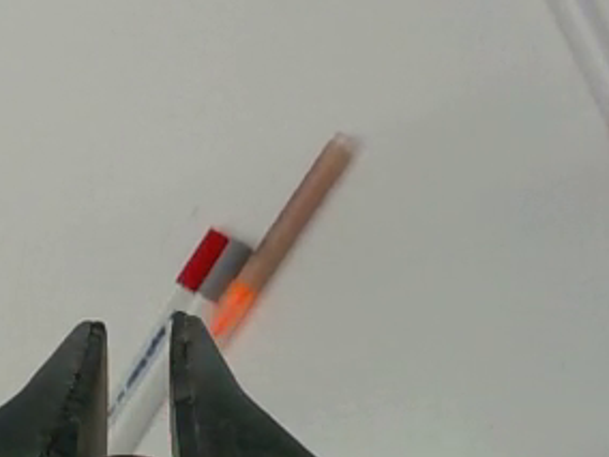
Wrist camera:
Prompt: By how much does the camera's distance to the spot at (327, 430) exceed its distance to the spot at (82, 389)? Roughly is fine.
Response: 24 cm

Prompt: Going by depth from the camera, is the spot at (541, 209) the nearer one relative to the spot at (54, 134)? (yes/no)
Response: yes

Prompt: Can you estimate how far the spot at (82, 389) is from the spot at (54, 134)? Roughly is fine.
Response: 37 cm

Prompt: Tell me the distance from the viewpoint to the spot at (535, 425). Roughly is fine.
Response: 32 cm

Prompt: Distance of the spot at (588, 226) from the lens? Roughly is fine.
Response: 33 cm

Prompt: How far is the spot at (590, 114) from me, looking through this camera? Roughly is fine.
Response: 35 cm

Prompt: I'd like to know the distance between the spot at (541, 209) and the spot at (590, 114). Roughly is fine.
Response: 4 cm

